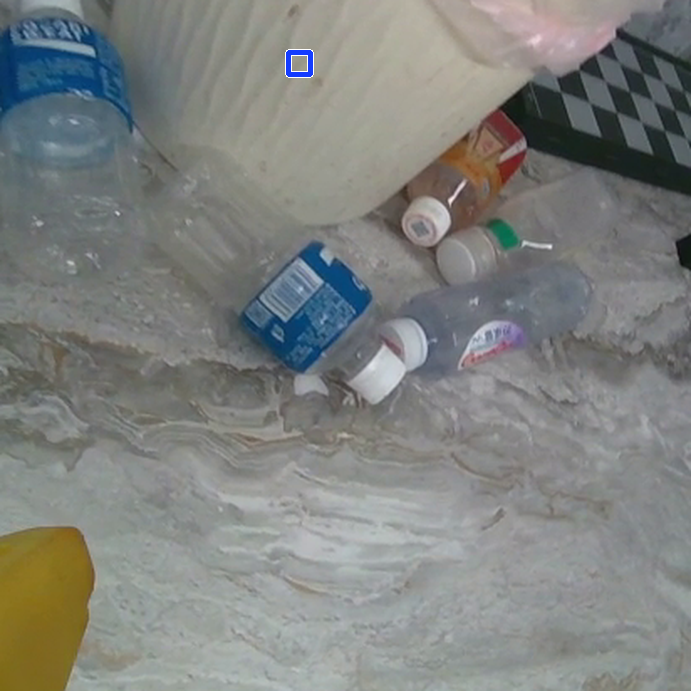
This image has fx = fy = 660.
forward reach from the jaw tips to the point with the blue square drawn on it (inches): 10
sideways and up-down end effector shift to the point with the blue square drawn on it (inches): 2 to the left; 2 up
